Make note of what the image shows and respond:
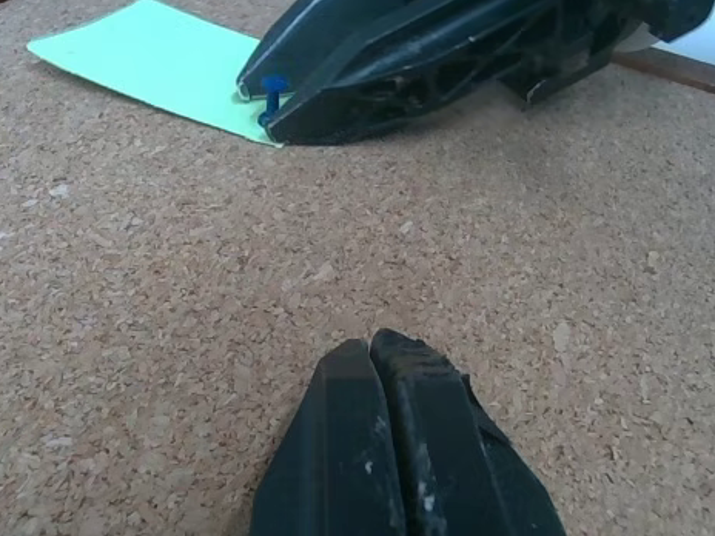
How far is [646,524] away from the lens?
3.77 inches

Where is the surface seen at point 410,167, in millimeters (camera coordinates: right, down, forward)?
(13, -25, 156)

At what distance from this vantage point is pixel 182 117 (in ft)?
0.515

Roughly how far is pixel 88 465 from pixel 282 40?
0.115m

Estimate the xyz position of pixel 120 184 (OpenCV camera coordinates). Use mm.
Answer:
(-53, -19, 135)

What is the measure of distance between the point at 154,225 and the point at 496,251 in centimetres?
7.5

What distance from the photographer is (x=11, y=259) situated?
11.4cm

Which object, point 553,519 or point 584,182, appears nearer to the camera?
point 553,519

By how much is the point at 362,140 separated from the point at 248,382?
0.267 feet

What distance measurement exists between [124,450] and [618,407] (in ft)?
0.283

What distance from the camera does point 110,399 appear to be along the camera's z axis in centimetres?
9.6

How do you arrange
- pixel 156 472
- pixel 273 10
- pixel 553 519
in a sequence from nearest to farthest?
1. pixel 553 519
2. pixel 156 472
3. pixel 273 10

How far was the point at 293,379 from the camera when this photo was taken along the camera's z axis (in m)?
0.105

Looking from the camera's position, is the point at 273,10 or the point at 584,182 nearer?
the point at 584,182

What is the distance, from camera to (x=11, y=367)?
0.319 feet

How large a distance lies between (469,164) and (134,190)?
83 millimetres

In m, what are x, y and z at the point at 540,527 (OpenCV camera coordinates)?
(0.019, 0.027, 0.061)

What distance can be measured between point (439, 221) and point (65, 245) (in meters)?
0.081

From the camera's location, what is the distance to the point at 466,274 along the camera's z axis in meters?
0.131

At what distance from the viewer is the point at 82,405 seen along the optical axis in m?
0.094

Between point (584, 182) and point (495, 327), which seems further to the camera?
point (584, 182)

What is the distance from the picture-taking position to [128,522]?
0.082m

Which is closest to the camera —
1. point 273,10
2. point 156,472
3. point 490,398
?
point 156,472
